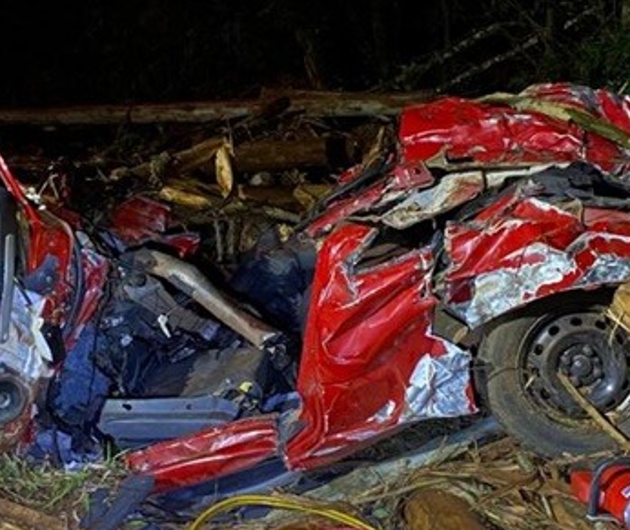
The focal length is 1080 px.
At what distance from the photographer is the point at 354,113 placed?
259 inches

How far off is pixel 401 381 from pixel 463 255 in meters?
0.52

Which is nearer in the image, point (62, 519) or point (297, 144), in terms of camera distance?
point (62, 519)

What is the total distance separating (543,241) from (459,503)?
3.08 ft

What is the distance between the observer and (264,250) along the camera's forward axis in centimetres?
458

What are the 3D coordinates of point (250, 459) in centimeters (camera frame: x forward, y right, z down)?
(389, -23, 70)

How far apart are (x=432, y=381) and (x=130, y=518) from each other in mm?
1169

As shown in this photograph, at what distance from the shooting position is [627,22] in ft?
24.0

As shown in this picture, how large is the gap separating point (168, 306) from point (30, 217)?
0.61 metres

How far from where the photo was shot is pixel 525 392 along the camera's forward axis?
3.69 m

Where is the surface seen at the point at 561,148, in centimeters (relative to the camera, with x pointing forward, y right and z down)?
(389, 88, -41)

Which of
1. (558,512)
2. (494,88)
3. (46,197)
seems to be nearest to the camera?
(558,512)

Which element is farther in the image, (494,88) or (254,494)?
(494,88)

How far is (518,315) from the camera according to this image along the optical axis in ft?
11.9

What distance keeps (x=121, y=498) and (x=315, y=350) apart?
2.85ft

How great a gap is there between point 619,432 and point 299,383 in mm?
1092

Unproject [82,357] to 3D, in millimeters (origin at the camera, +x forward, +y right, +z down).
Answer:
(4012, -865, 346)

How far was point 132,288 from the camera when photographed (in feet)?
13.4

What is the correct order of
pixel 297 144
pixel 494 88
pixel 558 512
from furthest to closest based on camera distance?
pixel 494 88
pixel 297 144
pixel 558 512

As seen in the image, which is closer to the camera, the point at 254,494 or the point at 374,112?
the point at 254,494

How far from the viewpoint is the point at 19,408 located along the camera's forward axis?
3.83 m

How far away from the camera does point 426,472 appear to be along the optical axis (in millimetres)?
3929

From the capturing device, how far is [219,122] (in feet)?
22.1
